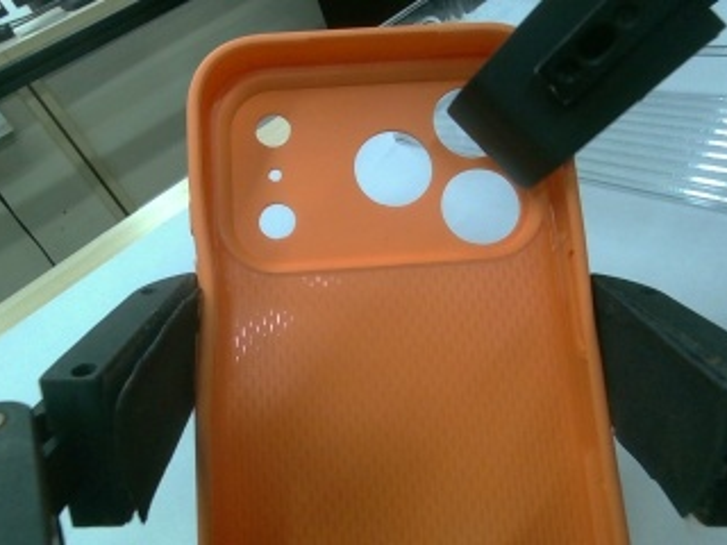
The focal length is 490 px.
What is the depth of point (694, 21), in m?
0.074
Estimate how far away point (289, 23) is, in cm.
159.6
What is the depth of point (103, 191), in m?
1.397
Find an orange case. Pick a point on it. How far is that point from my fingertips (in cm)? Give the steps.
Where the fingertips would meet: at (385, 305), depth ~ 11.4 cm
Orange case: at (405, 425), depth ~ 8.8 cm
Ahead = object depth - fingertip depth = 8.8 - 11.4 = -2.6 cm
Right of the fingertips ~ 0.1 cm
Down from the fingertips ~ 2.0 cm
Total distance = sqrt(ahead**2 + right**2 + down**2) = sqrt((-2.6)**2 + 0.1**2 + 2.0**2) = 3.3 cm
